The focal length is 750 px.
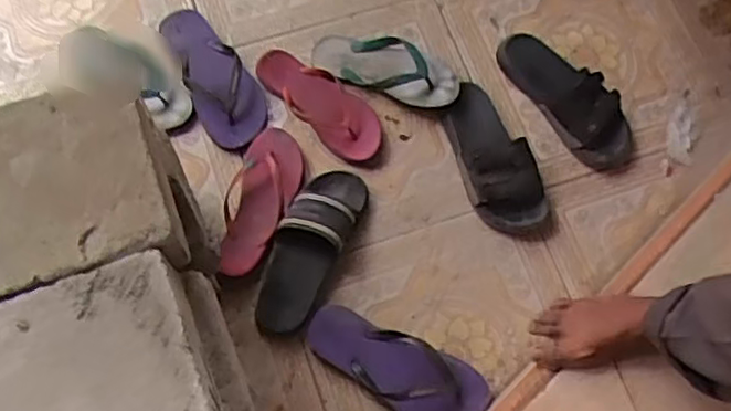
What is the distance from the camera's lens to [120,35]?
128.7 cm

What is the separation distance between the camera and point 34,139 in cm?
77.4

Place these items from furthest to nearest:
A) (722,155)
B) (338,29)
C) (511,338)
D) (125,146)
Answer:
1. (338,29)
2. (722,155)
3. (511,338)
4. (125,146)

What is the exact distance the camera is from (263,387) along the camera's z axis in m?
1.08

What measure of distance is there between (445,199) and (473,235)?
71mm

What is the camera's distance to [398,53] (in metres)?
1.24

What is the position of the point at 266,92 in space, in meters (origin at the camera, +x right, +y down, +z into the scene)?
(-0.162, -0.185, 1.234)

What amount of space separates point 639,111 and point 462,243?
1.225 ft

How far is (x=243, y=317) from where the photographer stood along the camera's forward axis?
1.10 metres

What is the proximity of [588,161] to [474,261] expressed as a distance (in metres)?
0.25

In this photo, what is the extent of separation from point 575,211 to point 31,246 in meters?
0.79

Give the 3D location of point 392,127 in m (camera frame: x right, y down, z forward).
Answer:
(0.044, -0.126, 1.225)

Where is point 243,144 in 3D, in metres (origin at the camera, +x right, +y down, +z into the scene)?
(-0.194, -0.097, 1.199)

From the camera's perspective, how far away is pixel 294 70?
1248 mm

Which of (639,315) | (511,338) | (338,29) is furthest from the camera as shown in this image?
(338,29)

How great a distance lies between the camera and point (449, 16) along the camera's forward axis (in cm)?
132.4

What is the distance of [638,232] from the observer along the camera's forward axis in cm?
117.9

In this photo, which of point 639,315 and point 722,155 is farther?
point 722,155

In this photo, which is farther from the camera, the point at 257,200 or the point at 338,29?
the point at 338,29

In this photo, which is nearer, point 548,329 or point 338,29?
point 548,329

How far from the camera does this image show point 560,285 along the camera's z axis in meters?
1.14

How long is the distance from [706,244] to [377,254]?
0.50 m

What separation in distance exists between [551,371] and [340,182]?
0.42 meters
